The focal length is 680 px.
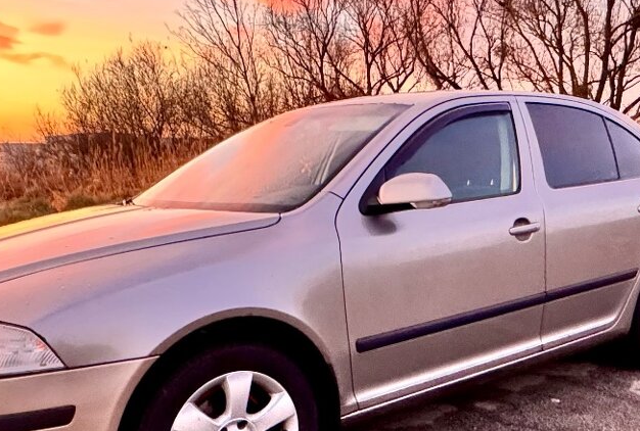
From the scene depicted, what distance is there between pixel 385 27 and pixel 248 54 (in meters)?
7.99

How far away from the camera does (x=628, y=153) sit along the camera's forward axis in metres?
4.04

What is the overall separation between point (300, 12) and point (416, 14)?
188 inches

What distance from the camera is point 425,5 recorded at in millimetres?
24231

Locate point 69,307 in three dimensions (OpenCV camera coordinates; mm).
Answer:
(-777, 286, 2054)

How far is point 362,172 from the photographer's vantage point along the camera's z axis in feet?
9.19

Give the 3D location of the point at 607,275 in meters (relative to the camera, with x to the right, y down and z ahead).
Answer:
(1.53, 0.32, 3.66)

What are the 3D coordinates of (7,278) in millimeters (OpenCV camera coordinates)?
(-1031, 207, 2185)

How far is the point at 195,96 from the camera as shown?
59.0ft

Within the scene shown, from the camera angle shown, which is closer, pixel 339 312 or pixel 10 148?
pixel 339 312

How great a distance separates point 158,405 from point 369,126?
160cm

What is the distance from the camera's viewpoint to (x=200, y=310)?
220 cm

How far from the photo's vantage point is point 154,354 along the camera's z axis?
212 centimetres

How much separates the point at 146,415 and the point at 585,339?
2445mm

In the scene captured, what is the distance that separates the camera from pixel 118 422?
2.08 meters

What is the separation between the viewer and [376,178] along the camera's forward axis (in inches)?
111

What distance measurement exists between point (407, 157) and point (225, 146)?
1.23 metres

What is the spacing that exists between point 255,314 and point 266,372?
0.73ft

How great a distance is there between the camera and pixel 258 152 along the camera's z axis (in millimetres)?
3428

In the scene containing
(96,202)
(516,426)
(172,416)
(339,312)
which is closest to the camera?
(172,416)

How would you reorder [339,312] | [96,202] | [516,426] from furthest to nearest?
1. [96,202]
2. [516,426]
3. [339,312]

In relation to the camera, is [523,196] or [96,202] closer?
[523,196]

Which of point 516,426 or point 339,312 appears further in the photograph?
point 516,426
